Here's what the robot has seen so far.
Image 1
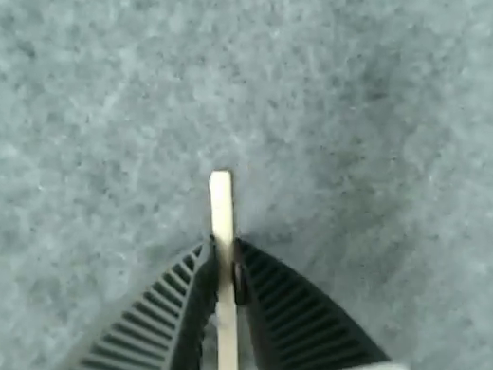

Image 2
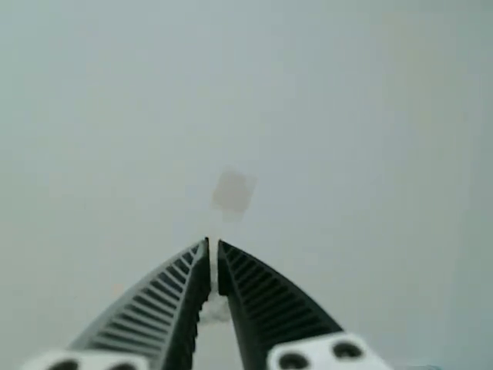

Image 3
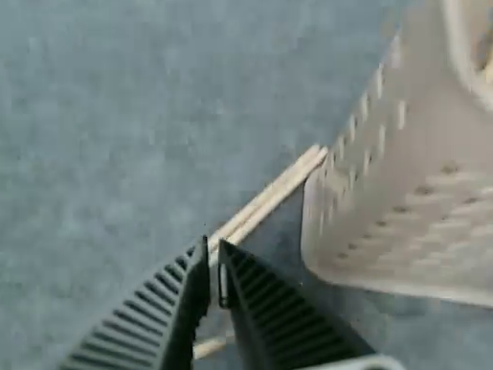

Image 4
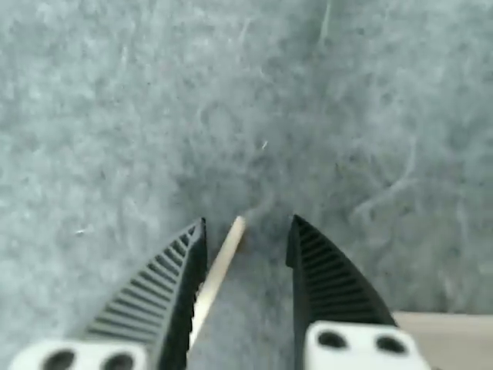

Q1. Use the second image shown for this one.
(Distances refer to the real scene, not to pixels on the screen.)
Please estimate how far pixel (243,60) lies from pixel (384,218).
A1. The 3D distance between pixel (243,60) and pixel (384,218) comes to 10.9 inches.

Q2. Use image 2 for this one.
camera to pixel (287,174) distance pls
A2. Judging by eye, pixel (287,174) is 17.0 inches from the camera.

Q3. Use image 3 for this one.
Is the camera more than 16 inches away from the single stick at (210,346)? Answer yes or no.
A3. No

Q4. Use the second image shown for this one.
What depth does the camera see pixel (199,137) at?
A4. The depth of pixel (199,137) is 15.7 inches.

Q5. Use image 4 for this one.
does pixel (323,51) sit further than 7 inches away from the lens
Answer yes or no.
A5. No

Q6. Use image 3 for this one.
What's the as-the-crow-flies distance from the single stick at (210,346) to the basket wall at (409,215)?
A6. Straight-line distance, the single stick at (210,346) to the basket wall at (409,215): 4.6 inches.

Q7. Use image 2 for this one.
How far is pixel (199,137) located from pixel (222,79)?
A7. In the real scene, pixel (199,137) and pixel (222,79) are separated by 2.8 inches, point to point.

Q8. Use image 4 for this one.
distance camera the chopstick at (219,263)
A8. The camera depth at the chopstick at (219,263) is 5.3 inches.

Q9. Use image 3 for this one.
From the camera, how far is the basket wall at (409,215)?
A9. The z-distance from the camera to the basket wall at (409,215) is 5.8 inches.

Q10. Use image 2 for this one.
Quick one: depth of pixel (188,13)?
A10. Along the camera's viewing axis, pixel (188,13) is 15.3 inches out.

